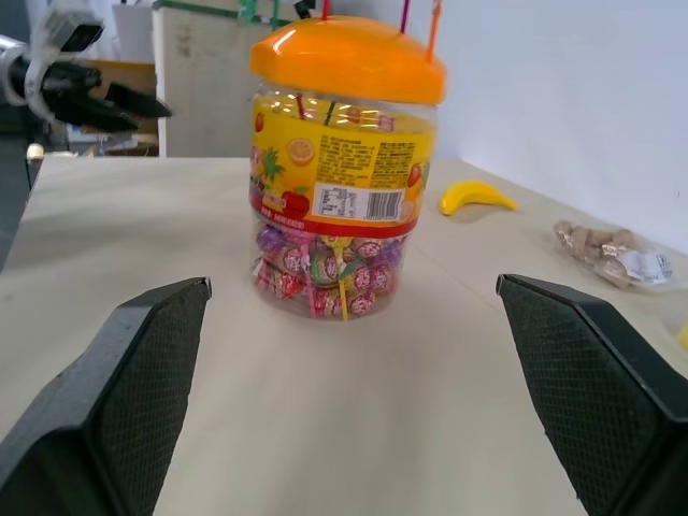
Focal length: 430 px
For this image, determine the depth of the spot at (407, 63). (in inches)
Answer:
That's 10.4 in.
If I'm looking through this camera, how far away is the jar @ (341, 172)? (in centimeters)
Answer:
27.4 cm or so.
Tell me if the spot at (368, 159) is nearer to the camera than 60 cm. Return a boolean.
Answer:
True
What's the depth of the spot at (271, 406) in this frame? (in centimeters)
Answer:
Looks like 25.4 cm.
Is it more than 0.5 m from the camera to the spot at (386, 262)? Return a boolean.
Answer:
False
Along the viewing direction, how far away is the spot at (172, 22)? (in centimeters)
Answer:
92.9 cm, roughly.
